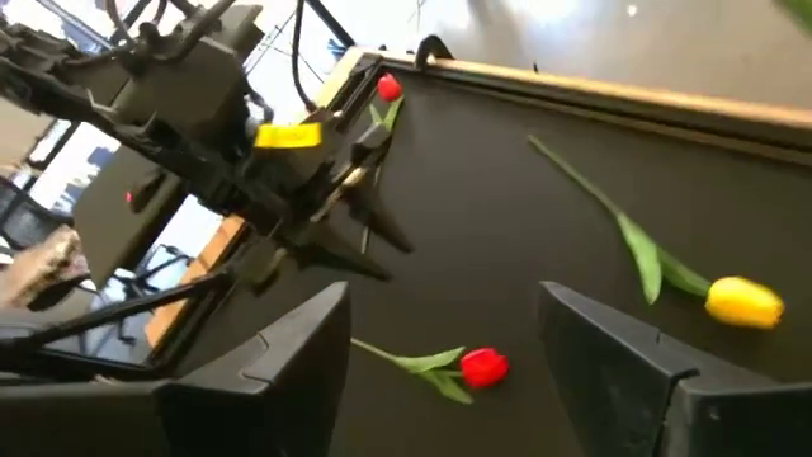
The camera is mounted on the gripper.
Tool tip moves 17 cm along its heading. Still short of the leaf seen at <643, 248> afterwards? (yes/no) Yes.
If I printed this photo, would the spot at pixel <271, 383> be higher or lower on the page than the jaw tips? The spot at pixel <271, 383> is lower in the photo.
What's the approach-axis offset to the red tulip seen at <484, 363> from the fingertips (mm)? Moving straight along its axis, the tool tip reaches the level of the red tulip seen at <484, 363> after 250 mm.
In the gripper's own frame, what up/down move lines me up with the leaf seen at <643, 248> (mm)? The TCP, moving up or down in the tool frame to center on the leaf seen at <643, 248>, needs to go 95 mm down.
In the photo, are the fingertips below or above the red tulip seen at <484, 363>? The fingertips appear above the red tulip seen at <484, 363> in the photo.
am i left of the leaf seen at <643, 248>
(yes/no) Yes.
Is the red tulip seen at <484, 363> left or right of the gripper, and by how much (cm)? Taken left-right from the claw, the red tulip seen at <484, 363> is located 6.1 cm right.
